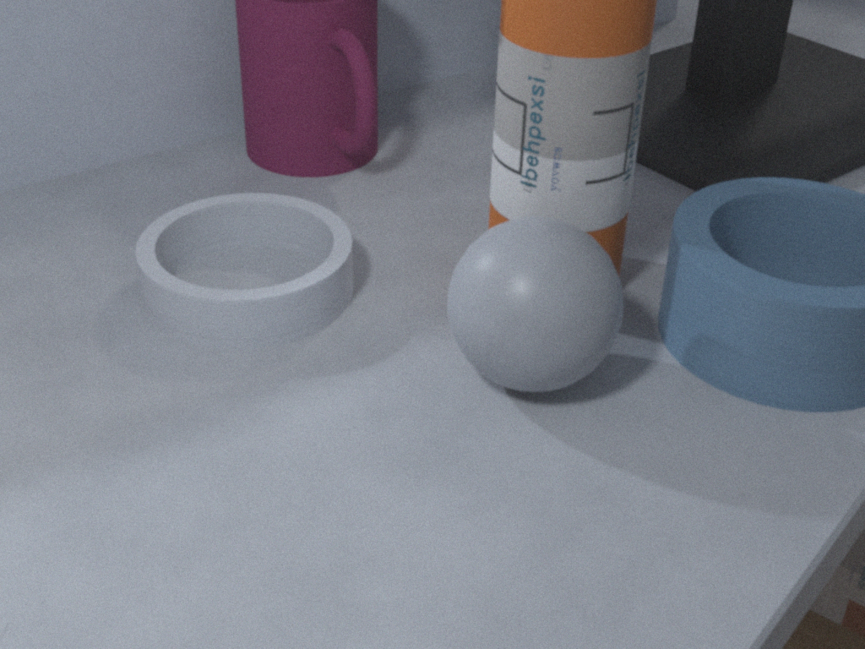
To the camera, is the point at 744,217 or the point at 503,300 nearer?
the point at 503,300

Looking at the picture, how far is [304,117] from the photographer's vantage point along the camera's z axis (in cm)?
56.9

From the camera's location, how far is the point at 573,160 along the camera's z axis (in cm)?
44.5

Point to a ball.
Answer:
(535, 303)

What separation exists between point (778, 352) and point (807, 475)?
0.05 meters

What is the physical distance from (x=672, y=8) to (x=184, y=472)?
1.823ft

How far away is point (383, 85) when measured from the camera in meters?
0.68

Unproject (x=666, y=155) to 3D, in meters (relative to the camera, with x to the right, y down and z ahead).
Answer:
(0.124, -0.089, 0.597)

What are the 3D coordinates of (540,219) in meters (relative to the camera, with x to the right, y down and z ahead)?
(0.040, -0.039, 0.420)

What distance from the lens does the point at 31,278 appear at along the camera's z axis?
50.1cm

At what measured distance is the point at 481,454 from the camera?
40.9 cm

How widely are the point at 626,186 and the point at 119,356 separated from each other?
0.22 meters

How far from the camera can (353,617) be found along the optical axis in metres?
0.34

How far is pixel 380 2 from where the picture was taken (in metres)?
0.65

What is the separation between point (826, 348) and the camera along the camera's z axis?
41.7 centimetres

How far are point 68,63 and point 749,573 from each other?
1.315 ft

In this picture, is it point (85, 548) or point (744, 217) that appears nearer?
point (85, 548)

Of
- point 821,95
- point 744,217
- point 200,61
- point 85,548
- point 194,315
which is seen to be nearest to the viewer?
point 85,548
